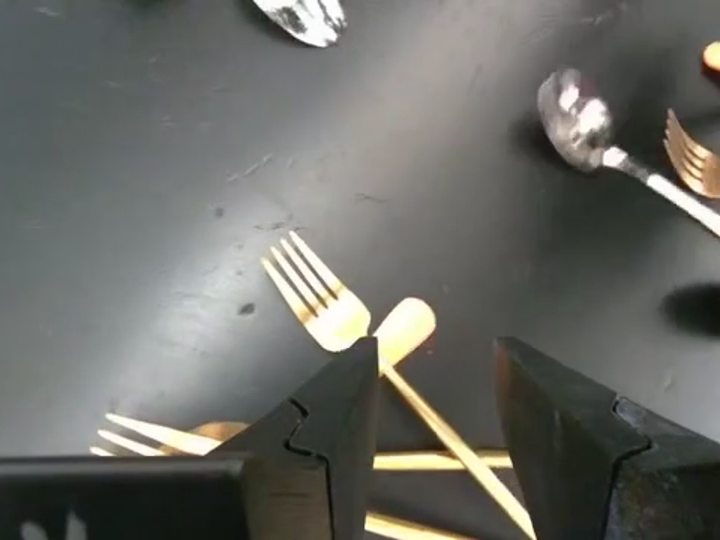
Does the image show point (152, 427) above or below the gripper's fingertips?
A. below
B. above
A. below
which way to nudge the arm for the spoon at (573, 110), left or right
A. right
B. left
A. right
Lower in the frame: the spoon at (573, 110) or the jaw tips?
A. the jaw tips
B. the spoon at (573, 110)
A. the jaw tips
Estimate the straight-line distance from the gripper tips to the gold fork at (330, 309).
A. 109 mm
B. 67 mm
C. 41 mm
A. 109 mm
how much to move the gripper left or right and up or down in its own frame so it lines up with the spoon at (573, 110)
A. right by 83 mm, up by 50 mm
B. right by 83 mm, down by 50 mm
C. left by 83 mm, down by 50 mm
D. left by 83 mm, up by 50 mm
A. right by 83 mm, up by 50 mm
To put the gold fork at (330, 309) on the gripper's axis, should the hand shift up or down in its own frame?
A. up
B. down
B. down
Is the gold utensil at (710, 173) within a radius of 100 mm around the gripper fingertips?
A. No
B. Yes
A. No
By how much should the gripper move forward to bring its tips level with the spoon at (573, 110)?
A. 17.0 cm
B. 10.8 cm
A. 17.0 cm
